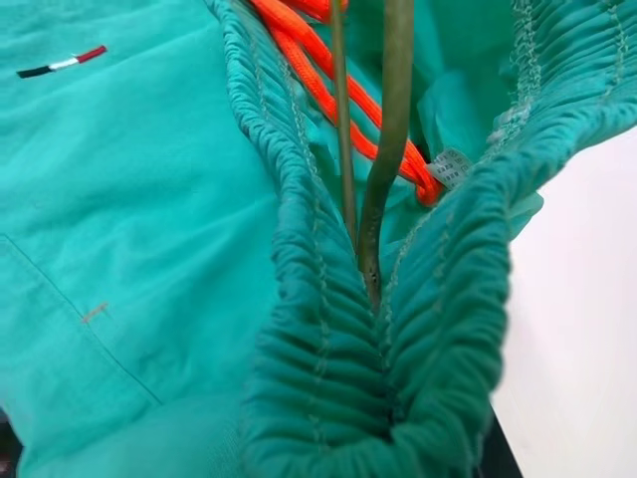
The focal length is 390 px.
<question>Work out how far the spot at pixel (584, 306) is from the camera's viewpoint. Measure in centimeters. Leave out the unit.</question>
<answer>21.4</answer>
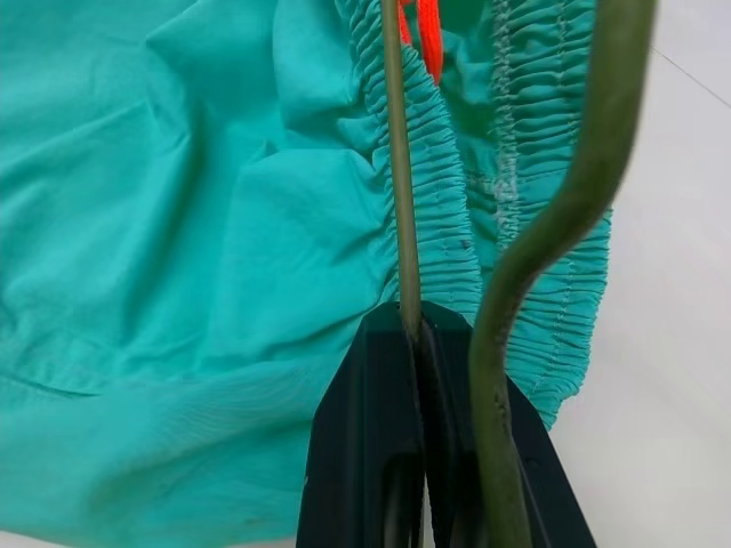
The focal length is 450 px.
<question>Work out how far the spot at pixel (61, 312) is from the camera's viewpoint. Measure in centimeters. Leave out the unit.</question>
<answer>12.6</answer>
